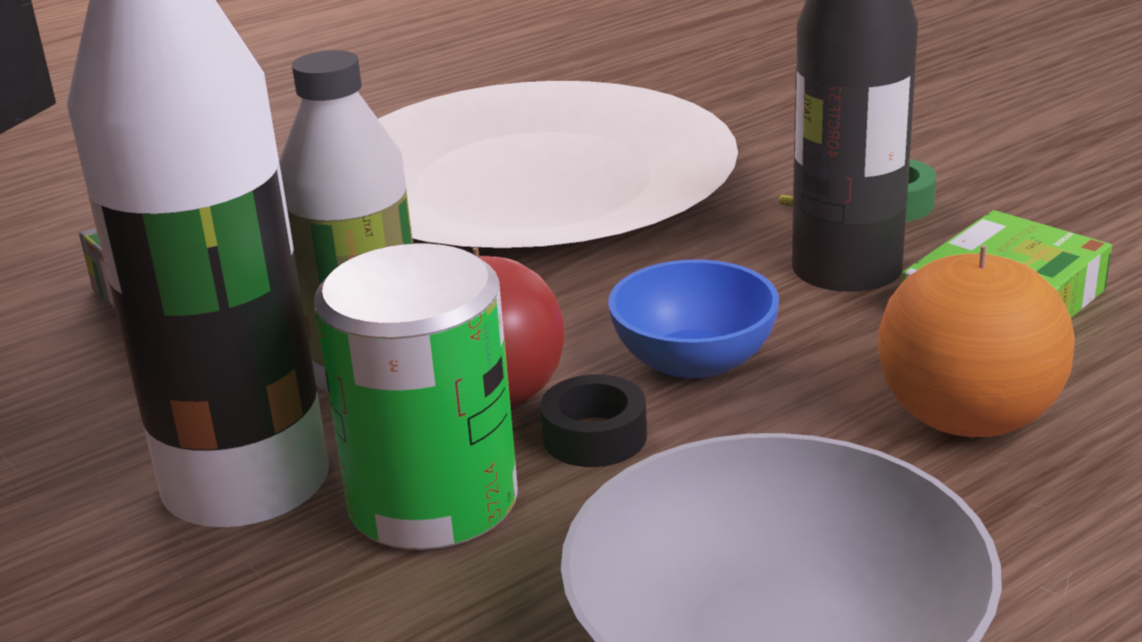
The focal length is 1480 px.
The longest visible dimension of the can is 127mm.
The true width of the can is 71mm.
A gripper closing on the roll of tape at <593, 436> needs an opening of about 47mm.
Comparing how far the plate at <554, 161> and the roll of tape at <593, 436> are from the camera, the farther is the plate.
